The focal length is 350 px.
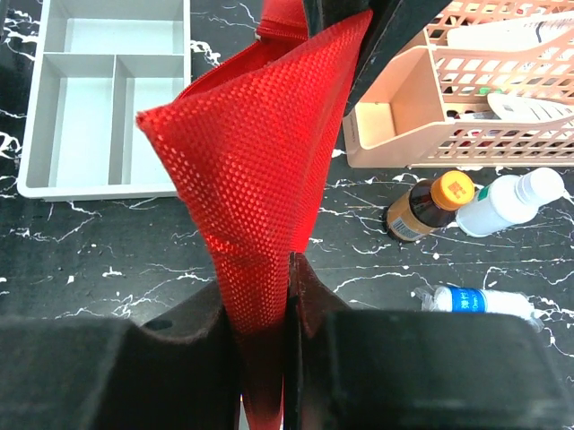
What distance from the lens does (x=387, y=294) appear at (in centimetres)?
34.1

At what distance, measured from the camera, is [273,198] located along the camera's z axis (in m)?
0.071

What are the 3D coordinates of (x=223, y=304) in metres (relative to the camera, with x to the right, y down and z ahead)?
(-0.016, 0.021, 0.087)

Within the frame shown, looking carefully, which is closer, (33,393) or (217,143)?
(33,393)

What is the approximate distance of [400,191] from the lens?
0.378m

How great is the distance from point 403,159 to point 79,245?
0.325 m

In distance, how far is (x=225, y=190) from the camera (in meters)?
0.063

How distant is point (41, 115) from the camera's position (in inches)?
12.85

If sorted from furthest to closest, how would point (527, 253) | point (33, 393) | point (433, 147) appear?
1. point (527, 253)
2. point (433, 147)
3. point (33, 393)

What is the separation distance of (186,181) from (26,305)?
32.4 centimetres

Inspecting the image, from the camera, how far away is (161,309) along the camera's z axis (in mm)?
311

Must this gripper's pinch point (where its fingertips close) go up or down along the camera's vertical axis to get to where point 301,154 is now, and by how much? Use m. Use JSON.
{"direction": "up", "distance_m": 0.030}

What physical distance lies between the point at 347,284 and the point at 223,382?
0.280m

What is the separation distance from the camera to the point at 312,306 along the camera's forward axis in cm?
8.5

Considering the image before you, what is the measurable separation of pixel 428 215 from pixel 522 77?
222 mm

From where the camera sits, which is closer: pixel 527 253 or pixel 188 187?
pixel 188 187

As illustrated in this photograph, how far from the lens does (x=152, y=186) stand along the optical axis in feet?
1.018

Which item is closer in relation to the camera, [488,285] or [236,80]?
[236,80]

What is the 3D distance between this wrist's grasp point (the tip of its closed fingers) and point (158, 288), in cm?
20.4

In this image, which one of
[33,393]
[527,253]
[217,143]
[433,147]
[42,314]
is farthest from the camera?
[527,253]

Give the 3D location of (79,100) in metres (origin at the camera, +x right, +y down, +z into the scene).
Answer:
(-0.214, -0.121, 0.359)

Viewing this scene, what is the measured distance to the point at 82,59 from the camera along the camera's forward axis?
1.142 ft

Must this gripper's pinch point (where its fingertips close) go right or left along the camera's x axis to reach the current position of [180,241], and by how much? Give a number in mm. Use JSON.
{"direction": "left", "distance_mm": 92}

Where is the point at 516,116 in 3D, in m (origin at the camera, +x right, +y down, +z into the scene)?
(0.240, -0.107, 0.367)

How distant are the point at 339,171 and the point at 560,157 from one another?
0.259 meters

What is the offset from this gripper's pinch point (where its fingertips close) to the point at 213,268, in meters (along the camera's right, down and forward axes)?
(-0.060, 0.030, 0.179)

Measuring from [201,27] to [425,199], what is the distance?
32.2 centimetres
